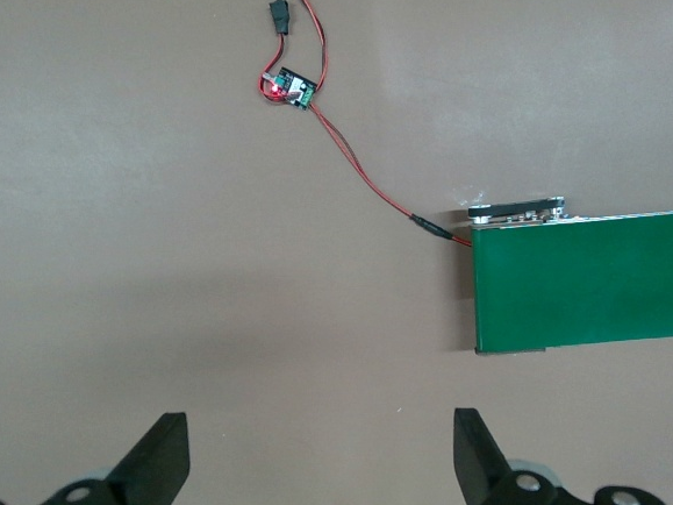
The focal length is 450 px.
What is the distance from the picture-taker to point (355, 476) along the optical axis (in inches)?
25.22

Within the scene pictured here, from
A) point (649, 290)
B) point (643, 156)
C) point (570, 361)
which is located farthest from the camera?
point (570, 361)

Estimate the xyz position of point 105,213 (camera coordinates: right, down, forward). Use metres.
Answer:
(-0.302, -0.051, 0.597)

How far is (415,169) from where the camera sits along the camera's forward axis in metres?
0.569

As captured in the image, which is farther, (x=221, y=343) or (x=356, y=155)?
(x=221, y=343)

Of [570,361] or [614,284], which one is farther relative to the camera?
[570,361]

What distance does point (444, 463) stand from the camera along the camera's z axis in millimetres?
632

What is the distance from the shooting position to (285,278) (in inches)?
23.58

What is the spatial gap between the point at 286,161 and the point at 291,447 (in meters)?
0.396

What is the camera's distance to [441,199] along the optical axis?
57.3 cm

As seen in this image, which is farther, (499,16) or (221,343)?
(221,343)

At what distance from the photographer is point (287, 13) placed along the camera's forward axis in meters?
0.535

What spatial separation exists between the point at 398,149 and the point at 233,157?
0.688 ft

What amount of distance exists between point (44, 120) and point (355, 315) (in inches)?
18.48

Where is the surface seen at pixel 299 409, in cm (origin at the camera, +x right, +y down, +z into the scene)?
(-5.1, 21.7, 62.7)

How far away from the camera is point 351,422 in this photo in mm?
627

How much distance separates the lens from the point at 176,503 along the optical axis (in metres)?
0.660

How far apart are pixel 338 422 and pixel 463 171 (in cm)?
38.0

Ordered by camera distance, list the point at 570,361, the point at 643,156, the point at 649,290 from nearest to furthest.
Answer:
the point at 649,290 < the point at 643,156 < the point at 570,361

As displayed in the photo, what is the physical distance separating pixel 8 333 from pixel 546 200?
2.391 feet

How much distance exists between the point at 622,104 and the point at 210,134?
1.694 ft

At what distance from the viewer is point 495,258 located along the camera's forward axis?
514mm

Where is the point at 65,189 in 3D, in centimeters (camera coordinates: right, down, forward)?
(-35.2, -8.2, 59.4)
